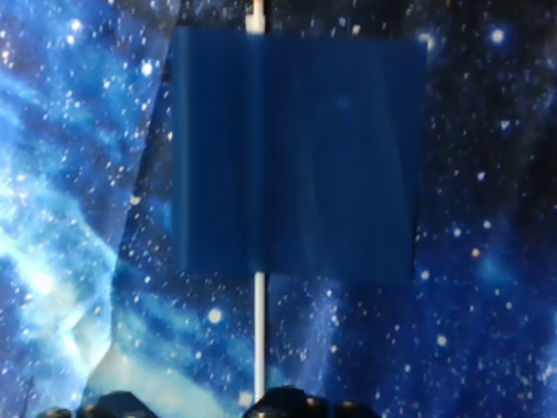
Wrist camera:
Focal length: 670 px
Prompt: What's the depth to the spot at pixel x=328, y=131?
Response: 389mm

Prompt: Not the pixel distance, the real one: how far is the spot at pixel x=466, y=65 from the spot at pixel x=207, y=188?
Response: 158mm

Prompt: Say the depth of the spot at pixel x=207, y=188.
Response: 391mm

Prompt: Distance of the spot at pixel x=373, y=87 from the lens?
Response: 386mm

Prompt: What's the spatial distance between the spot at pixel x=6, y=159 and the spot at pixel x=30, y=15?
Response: 88mm

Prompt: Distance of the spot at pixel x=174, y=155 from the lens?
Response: 396mm

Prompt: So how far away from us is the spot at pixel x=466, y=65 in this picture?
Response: 382mm

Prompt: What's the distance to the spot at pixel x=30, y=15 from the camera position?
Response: 399mm

